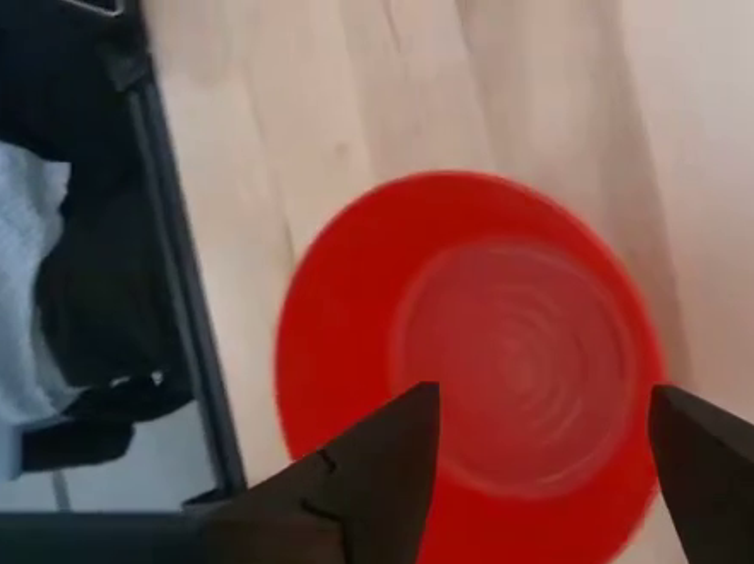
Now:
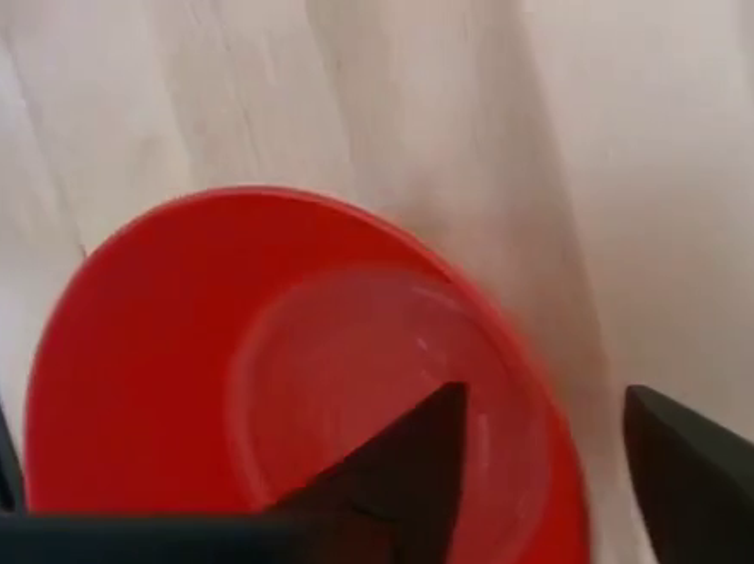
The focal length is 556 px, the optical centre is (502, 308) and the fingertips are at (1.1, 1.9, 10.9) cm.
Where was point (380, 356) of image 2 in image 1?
[508, 304]
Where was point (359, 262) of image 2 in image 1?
[498, 232]
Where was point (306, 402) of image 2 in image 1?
[449, 339]
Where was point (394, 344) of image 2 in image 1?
[519, 295]
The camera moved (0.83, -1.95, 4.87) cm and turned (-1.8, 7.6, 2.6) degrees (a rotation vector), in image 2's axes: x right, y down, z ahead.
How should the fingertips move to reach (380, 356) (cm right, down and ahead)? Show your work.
Match in image 1: (508, 304)
Lens distortion: small
Without the rotation = (508, 304) rotated by (1.8, -7.6, -2.6) degrees = (433, 288)
Shift in y = 288 - 356 = -68 px
Pixels from centre = 288 - 308 = -20 px
Depth = (focal length * move down - pixels from centre * move ahead) / shift = (556 * (-1.95) - (-20) * 4.87) / (-68) = (-1084.2 - (-97.4)) / (-68) = -986.8 / (-68) = 14.5 cm
Right of the camera = (x - centre x) * depth / focal length = (380 - 502) * 14.5 / 556 = -3.2 cm
Down from the camera = (y - centre y) * depth / focal length = (356 - 308) * 14.5 / 556 = 1.3 cm
Offset = (right, down, depth) - fingertips = (-3.2, 1.3, 14.5) - (1.1, 1.9, 10.9) = (-4.3, -0.6, 3.6) cm
Between the fingers? no
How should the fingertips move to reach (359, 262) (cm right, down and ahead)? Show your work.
Match in image 1: (498, 232)
Lens distortion: small
Without the rotation = (498, 232) rotated by (1.8, -7.6, -2.6) degrees = (420, 215)
Shift in x = 420 - 359 = 61 px
Pixels from centre = 420 - 502 = -82 px
Depth = (focal length * move right - pixels from centre * move ahead) / shift = (556 * 0.83 - (-82) * 4.87) / 61 = (461.48 - (-399.34)) / 61 = 860.82 / 61 = 14.1 cm
Right of the camera = (x - centre x) * depth / focal length = (359 - 502) * 14.1 / 556 = -3.6 cm
Down from the camera = (y - centre y) * depth / focal length = (262 - 308) * 14.1 / 556 = -1.2 cm
Offset = (right, down, depth) - fingertips = (-3.6, -1.2, 14.1) - (1.1, 1.9, 10.9) = (-4.7, -3.1, 3.2) cm
Between the fingers? no
